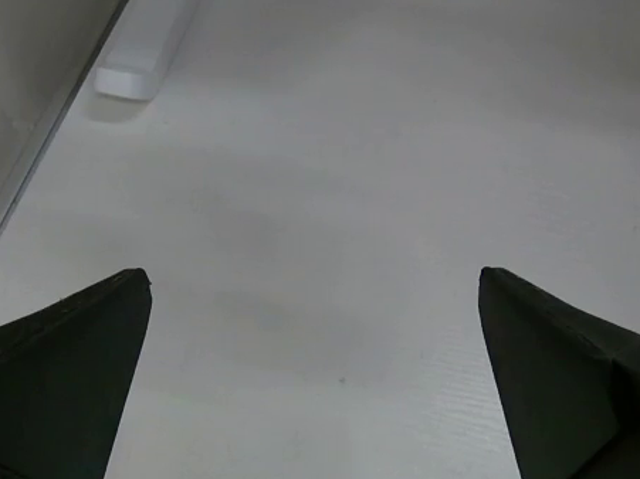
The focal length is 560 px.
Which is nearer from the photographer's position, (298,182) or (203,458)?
(203,458)

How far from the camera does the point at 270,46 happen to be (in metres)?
0.35

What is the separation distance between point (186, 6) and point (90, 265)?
17.3cm

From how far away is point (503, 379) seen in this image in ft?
0.43

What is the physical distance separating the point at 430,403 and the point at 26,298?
0.21 m

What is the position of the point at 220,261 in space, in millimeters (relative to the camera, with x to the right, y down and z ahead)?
(-51, 11, 288)

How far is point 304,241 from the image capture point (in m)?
0.29

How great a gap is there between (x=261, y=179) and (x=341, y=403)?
0.416ft

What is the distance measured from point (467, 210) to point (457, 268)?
1.37 inches

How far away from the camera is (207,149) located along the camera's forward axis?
0.32 m

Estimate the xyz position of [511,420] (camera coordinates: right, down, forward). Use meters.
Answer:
(0.044, 0.041, 0.126)

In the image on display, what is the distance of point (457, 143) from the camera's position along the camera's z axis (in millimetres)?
316

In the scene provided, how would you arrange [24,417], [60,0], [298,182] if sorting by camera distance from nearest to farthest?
[24,417] < [298,182] < [60,0]

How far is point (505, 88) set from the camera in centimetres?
33.2

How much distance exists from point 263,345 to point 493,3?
270mm

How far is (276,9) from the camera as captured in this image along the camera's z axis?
0.36 meters

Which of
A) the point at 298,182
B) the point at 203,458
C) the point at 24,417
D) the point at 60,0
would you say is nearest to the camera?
the point at 24,417

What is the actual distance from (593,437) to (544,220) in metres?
0.23

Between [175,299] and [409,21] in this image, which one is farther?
[409,21]

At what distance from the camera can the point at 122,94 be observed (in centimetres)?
31.3

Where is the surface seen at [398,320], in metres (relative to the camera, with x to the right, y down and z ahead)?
(0.038, 0.040, 0.273)

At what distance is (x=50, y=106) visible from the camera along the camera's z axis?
0.36 metres
